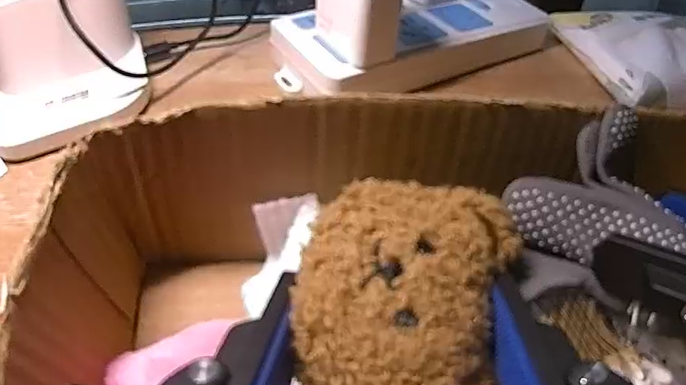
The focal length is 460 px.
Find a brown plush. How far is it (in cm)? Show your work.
Pixel: (401, 263)
Edge pixels: (291, 299), (489, 333)
Span in pixels = √((489 - 291)² + (333 - 299)²) = 201 px
Real span ≈ 4.6 cm
Distance = focal length · real span / span in pixels = 460 · 4.6 / 201 = 10.5 cm
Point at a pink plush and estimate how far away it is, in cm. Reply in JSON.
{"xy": [136, 371], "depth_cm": 10.1}
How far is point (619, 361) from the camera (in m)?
0.11
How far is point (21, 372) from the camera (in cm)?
6.7
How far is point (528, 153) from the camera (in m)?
0.15
